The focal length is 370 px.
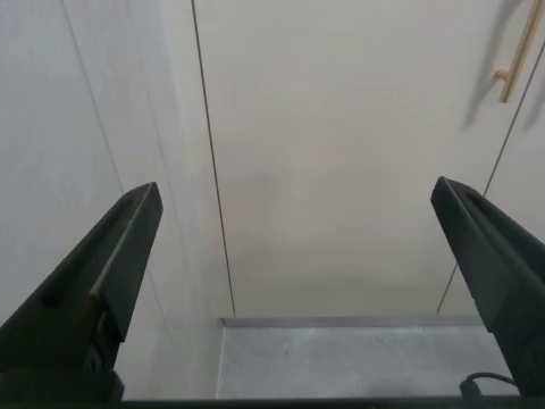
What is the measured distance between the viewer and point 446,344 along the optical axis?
0.775 meters

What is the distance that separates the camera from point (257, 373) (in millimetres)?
729

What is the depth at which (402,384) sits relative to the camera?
0.719 m

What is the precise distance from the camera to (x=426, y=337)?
30.88 inches

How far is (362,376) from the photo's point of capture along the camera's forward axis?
0.730m

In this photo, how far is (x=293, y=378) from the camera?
0.725m

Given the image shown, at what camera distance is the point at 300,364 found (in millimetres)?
742

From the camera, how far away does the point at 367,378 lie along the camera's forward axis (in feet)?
2.384
